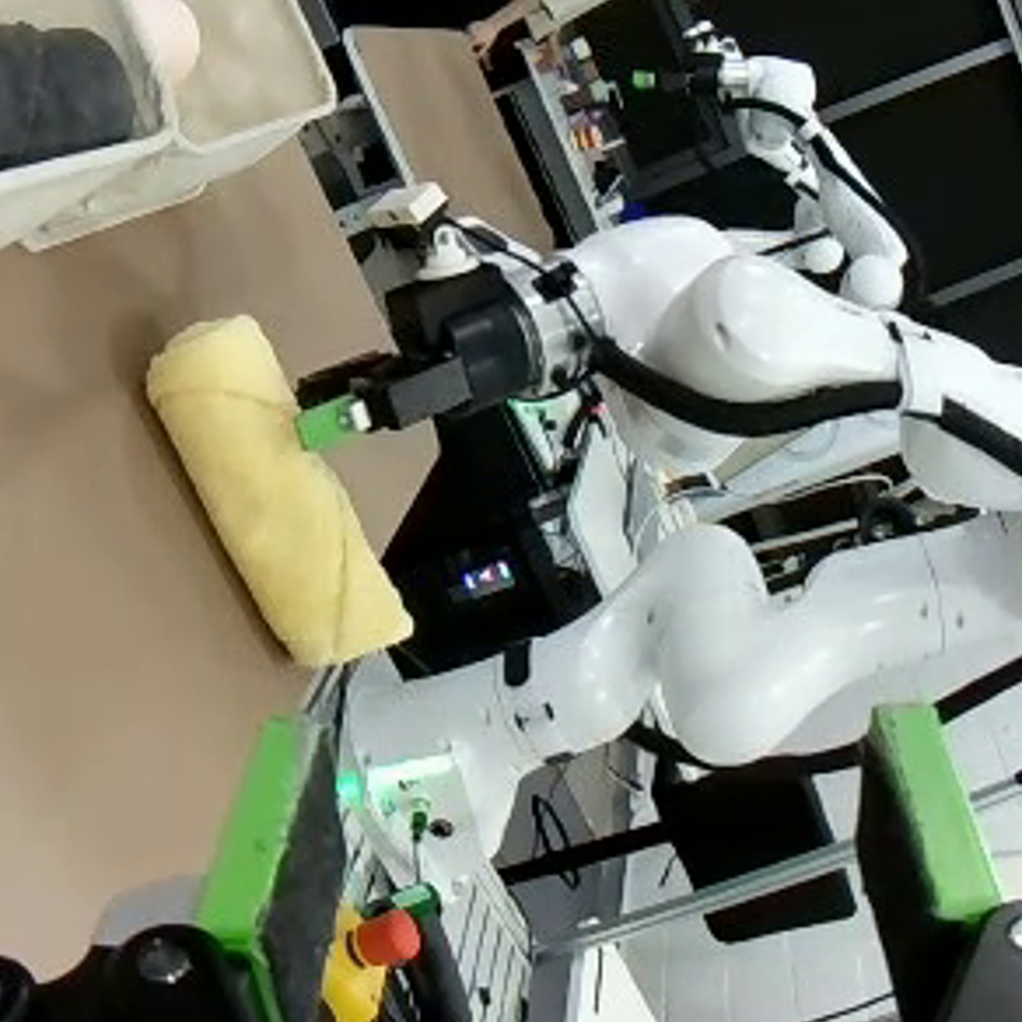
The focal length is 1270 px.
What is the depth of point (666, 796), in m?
2.430
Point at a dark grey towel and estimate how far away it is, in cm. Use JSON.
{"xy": [1, 99], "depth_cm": 46.0}
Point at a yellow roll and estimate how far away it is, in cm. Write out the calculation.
Pixel: (218, 390)
Edges: (188, 330), (356, 657)
Apparent span = sqrt((356 - 188)**2 + (657 - 330)**2) = 368 px
Real span ~ 21.4 cm
Depth = focal length * real span / apparent span = 1270 * 21.4 / 368 = 73.9 cm
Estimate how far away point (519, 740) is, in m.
1.072
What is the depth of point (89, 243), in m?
0.708
